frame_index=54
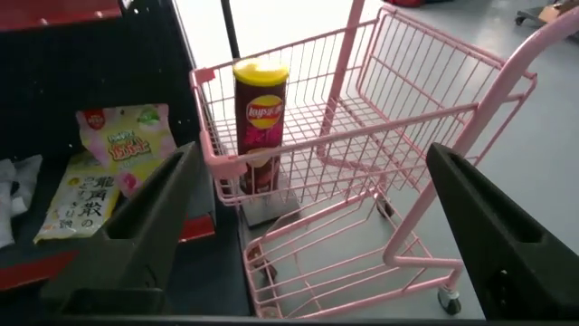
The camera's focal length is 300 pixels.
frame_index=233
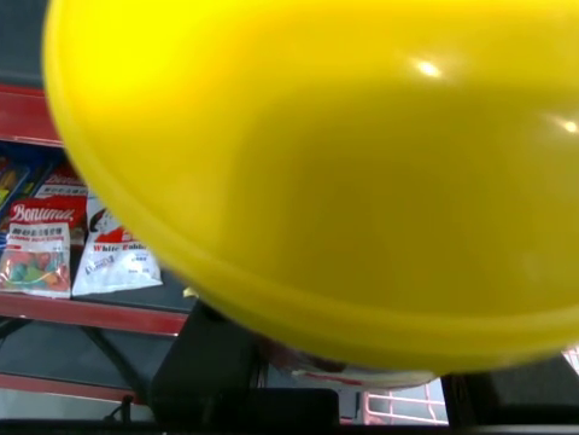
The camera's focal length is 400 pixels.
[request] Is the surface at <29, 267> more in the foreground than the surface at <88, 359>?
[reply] yes
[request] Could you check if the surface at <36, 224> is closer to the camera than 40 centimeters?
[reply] no
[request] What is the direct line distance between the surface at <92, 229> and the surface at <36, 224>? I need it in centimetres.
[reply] 9.1 centimeters
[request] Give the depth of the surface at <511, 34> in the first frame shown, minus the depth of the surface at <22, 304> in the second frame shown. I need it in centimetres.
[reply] 201.2 centimeters
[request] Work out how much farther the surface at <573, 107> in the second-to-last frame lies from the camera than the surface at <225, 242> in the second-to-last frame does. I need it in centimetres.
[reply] 80.9 centimeters
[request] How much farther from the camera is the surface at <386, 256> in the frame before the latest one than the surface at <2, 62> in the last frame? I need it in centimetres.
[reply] 35.4 centimeters
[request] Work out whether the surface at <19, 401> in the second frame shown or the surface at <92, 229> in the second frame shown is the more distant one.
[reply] the surface at <19, 401> in the second frame shown
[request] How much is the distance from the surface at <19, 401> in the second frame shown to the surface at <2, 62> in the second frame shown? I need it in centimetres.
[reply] 96.8 centimeters
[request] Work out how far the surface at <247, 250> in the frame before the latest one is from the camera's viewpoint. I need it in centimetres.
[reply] 96.4 centimeters
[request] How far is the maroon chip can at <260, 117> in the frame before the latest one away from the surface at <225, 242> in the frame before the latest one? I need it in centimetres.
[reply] 69.1 centimeters
